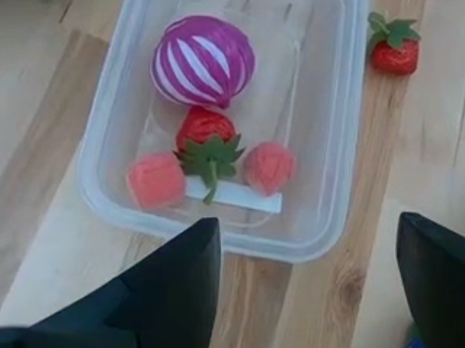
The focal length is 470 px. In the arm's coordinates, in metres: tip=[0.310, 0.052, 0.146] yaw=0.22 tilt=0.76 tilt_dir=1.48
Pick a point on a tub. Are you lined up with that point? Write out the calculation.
Tub: pixel (227, 84)
Where the gripper would land if lowered vertically: (203, 290)
Gap right in the image: about -0.001 m
Gap up in the image: about 0.095 m
Image right, in the arm's axes = (cos(yaw), sin(yaw)) = (cos(0.22), sin(0.22)) = (0.976, 0.218)
Image up, in the arm's axes = (-sin(yaw), cos(yaw)) = (-0.218, 0.976)
Move = gap right * image right + gap up * image up = -0.001 * (0.976, 0.218) + 0.095 * (-0.218, 0.976) = (-0.022, 0.093) m
New position = tip + move = (0.310, 0.052) + (-0.022, 0.093) = (0.288, 0.145) m
Distance to move = sqrt((-0.022)^2 + 0.093^2) = 0.096 m
Lined up (within 0.02 m)? 0.096 >= 0.02, so no
